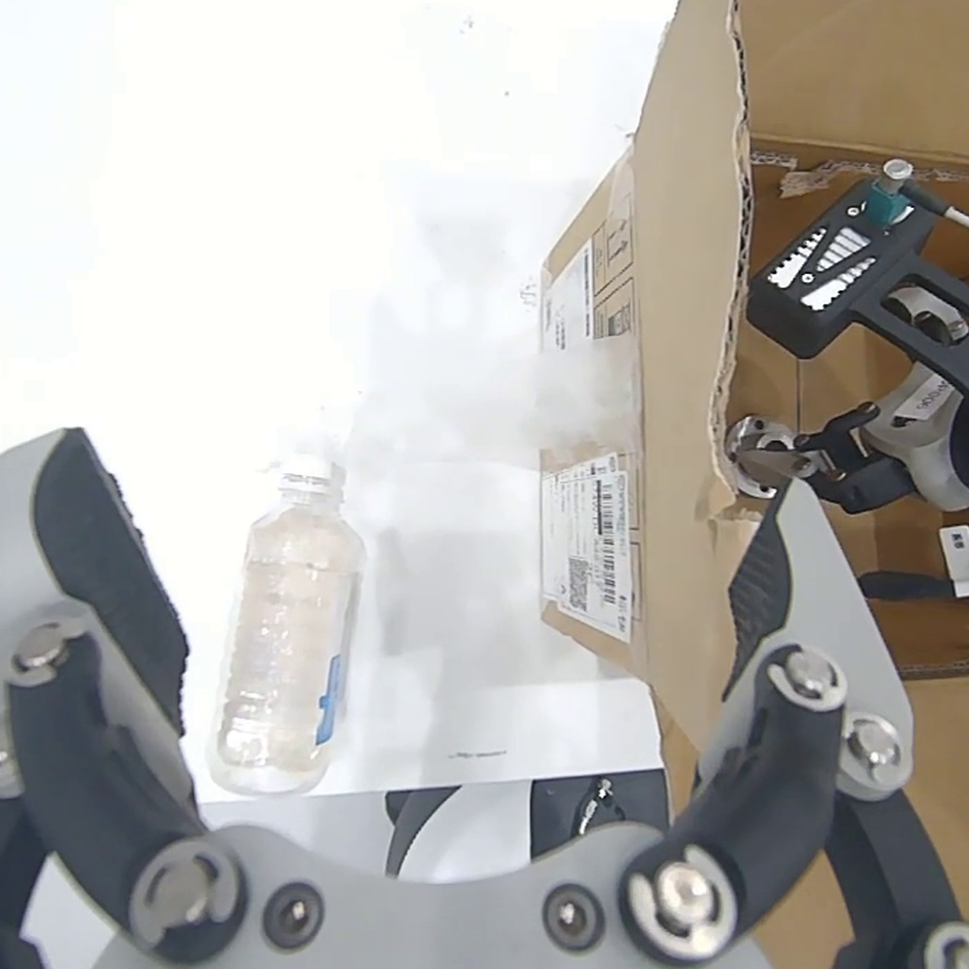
Query: Let me know the length of the bottle located at x=282, y=680. In centimeters, please.
Result: 18.7 centimetres.
Query: The bottle located at x=282, y=680 — how wide is it in reality (centimeters)?
Result: 6.4 centimetres.
Query: Depth of the bottle located at x=282, y=680 from the viewer (centimeters)?
Result: 34.6 centimetres.
